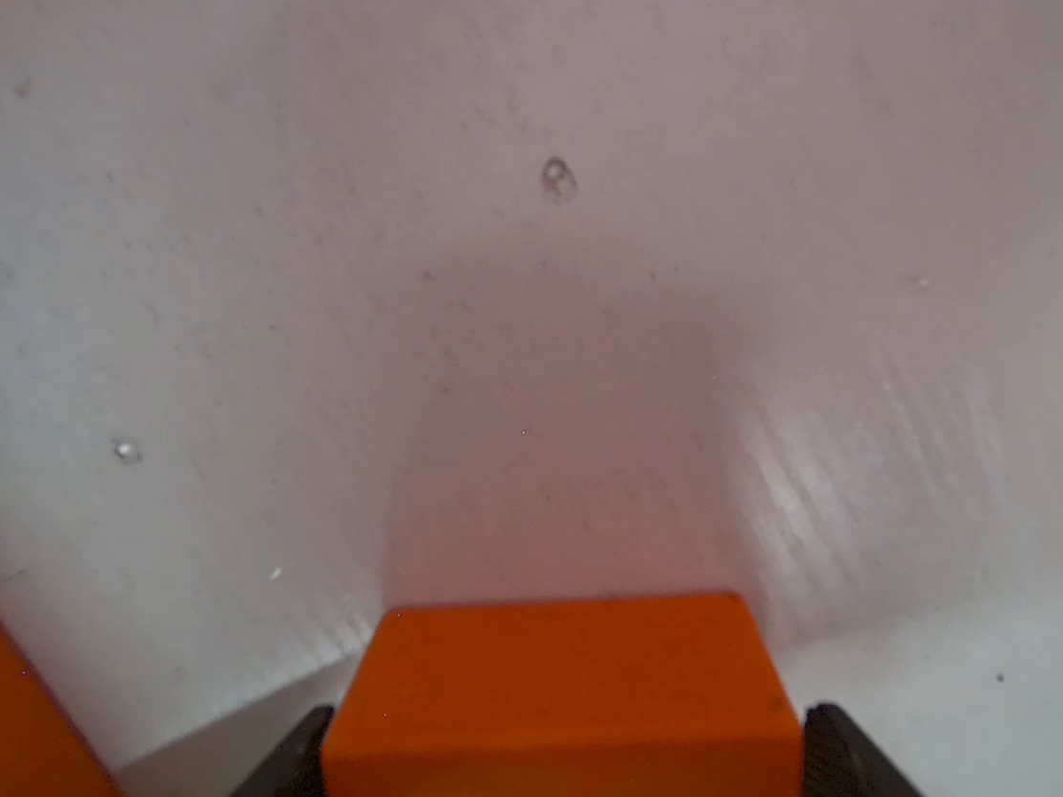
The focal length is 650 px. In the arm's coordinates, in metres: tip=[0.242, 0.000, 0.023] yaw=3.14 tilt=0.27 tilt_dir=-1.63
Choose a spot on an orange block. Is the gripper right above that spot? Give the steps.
Orange block: at (558, 697)
Spot straight below the gripper: (589, 741)
Offset right in the picture: about -0.004 m
Offset up in the picture: about 0.013 m
Picture right, in the arm's axes = (cos(yaw), sin(yaw)) = (cos(3.14), sin(3.14)) = (-1.000, 0.002)
Picture up, in the arm's axes = (-sin(yaw), cos(yaw)) = (-0.002, -1.000)
Move = offset right * picture right + offset up * picture up = -0.004 * (-1.000, 0.002) + 0.013 * (-0.002, -1.000) = (0.004, -0.013) m
New position = tip + move = (0.242, 0.000) + (0.004, -0.013) = (0.246, -0.013) m
Distance to move = sqrt(0.004^2 + (-0.013)^2) = 0.014 m
Lined up (within 0.02 m)? 0.014 < 0.02, so yes
